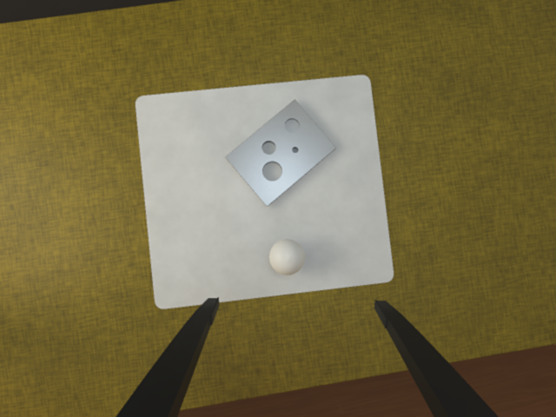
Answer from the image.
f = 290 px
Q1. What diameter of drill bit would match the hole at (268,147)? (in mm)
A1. 18

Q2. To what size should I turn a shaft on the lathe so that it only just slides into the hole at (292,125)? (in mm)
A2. 19

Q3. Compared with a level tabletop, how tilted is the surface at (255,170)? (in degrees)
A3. 0

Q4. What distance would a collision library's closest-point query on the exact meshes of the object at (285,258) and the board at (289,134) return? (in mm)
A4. 45

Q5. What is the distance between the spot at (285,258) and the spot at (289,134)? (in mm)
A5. 155

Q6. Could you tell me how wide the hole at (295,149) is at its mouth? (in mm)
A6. 8

